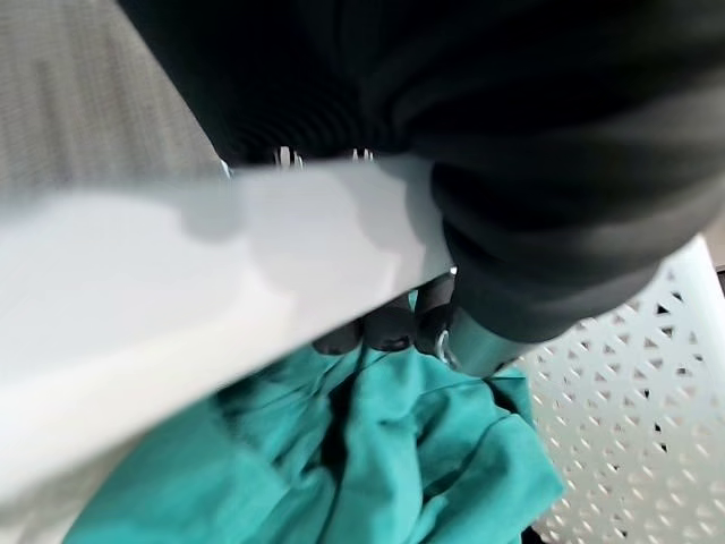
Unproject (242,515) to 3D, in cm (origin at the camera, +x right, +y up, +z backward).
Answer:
(-4.4, -7.8, -12.4)

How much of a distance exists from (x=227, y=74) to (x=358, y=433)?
127mm

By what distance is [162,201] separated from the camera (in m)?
0.05

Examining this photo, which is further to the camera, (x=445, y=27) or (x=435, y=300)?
(x=435, y=300)

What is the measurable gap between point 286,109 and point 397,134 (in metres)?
0.03

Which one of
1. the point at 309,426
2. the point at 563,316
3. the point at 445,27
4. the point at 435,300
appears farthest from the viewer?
the point at 309,426

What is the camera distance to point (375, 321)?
0.10 metres

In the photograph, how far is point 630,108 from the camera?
42mm

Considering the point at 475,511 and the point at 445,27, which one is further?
the point at 475,511

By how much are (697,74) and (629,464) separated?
0.24 m

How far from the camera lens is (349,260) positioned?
71mm

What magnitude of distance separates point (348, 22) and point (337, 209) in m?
0.03

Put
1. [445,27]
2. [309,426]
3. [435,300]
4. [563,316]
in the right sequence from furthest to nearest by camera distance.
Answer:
[309,426] → [435,300] → [563,316] → [445,27]

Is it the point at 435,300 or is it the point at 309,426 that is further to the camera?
the point at 309,426

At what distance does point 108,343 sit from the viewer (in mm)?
48

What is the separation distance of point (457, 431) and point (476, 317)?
0.10 metres

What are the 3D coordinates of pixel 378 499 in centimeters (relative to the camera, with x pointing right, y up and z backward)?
(0.3, -7.5, -12.9)

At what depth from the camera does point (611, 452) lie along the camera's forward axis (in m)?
0.21

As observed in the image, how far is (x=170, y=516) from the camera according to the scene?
120 millimetres

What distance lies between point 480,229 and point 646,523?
248 mm

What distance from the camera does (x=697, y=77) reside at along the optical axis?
0.04 meters

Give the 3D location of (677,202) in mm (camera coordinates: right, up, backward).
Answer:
(42, 12, -48)

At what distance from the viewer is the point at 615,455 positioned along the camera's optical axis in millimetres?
208
